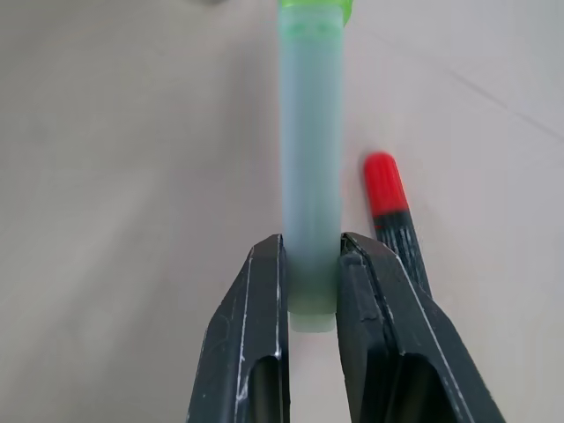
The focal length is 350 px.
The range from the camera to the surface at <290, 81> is 78 mm.
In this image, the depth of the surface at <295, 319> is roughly 87 mm.
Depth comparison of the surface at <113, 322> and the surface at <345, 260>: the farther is the surface at <113, 322>.
